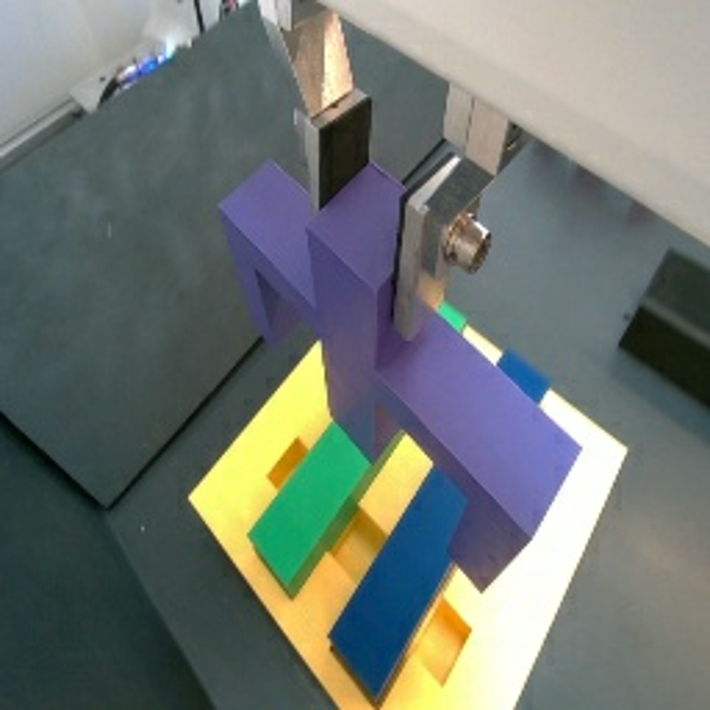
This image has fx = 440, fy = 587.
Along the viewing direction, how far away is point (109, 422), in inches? roughly 14.6 in
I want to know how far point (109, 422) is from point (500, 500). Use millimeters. roughly 344 mm
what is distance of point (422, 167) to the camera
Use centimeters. roughly 55.1 cm
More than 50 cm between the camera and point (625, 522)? no
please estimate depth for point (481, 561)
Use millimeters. roughly 176 mm
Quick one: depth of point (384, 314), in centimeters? roughly 14.2 cm
